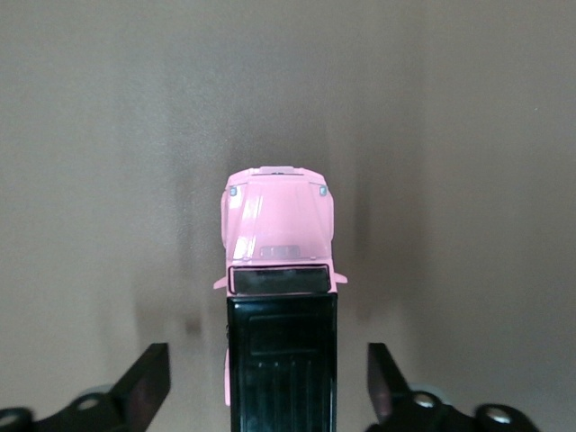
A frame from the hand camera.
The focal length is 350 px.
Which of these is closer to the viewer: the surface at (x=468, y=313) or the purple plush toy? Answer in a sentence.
This photo doesn't show any purple plush toy.
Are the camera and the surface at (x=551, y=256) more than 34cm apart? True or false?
False.
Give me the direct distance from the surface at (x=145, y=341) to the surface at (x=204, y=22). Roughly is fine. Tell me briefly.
roughly 15cm
